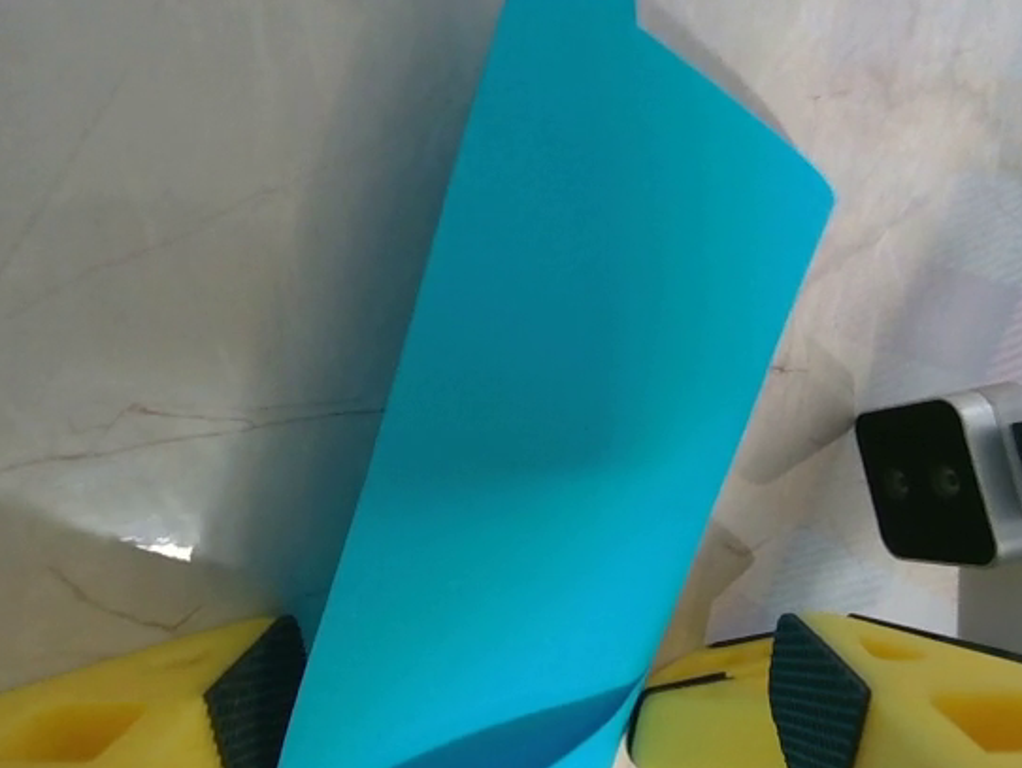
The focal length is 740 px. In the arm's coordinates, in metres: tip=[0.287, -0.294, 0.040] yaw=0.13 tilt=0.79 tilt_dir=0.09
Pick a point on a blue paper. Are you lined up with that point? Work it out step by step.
Blue paper: at (628, 233)
Going straight down, the gripper lands at: (461, 596)
Offset right in the image ≈ 0.032 m
Offset up in the image ≈ 0.044 m
Image right, in the arm's axes = (cos(yaw), sin(yaw)) = (cos(0.13), sin(0.13)) = (0.992, 0.130)
Image up, in the arm's axes = (-sin(yaw), cos(yaw)) = (-0.130, 0.992)
Move = offset right × image right + offset up × image up = 0.032 × (0.992, 0.130) + 0.044 × (-0.130, 0.992) = (0.026, 0.048) m
Goal = tip + move = (0.287, -0.294) + (0.026, 0.048) = (0.313, -0.246) m
Length of the move = √(0.026² + 0.048²) = 0.055 m
Lined up (within 0.02 m)? 0.055 ≥ 0.02, so no
